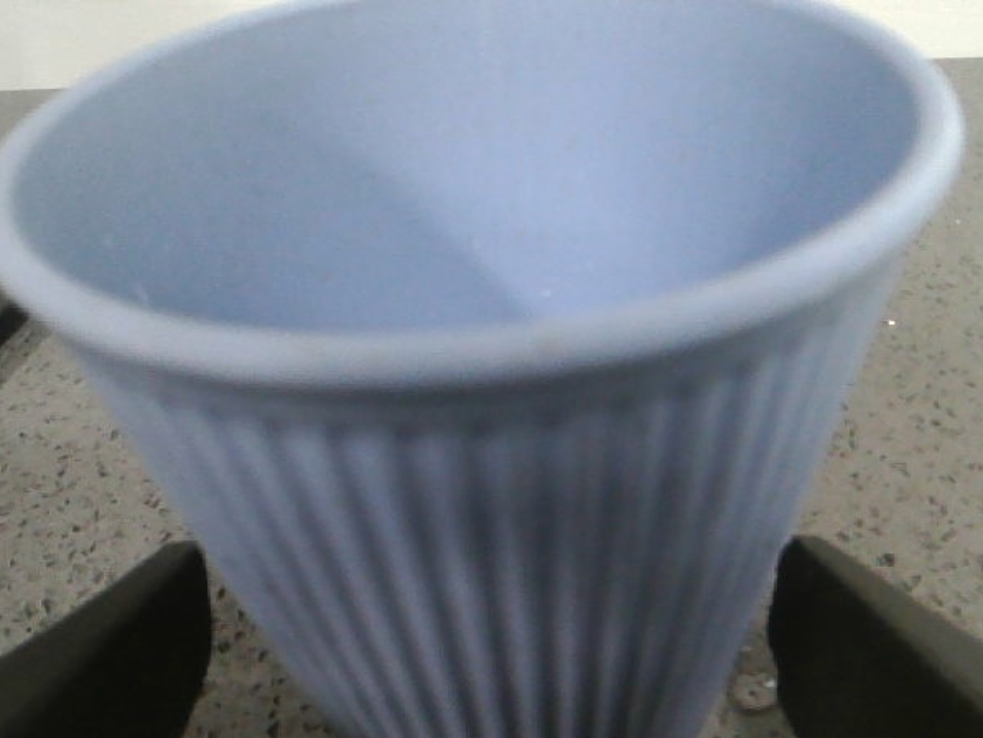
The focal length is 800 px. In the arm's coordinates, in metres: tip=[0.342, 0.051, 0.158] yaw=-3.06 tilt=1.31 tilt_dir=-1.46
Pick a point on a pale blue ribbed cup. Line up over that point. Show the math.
Pale blue ribbed cup: at (473, 305)
Spot straight below the gripper: (533, 733)
Gap right in the picture ~ -0.001 m
Gap up in the picture ~ 0.035 m
Picture right, in the arm's axes = (cos(yaw), sin(yaw)) = (cos(-3.06), sin(-3.06)) = (-0.997, -0.082)
Picture up, in the arm's axes = (-sin(yaw), cos(yaw)) = (0.082, -0.997)
Move = gap right * picture right + gap up * picture up = -0.001 * (-0.997, -0.082) + 0.035 * (0.082, -0.997) = (0.004, -0.035) m
Target = tip + move = (0.342, 0.051) + (0.004, -0.035) = (0.346, 0.016) m
Distance to move = sqrt(0.004**2 + (-0.035)**2) = 0.035 m
Lined up before moving (within 0.02 m)? 0.035 >= 0.02, so no
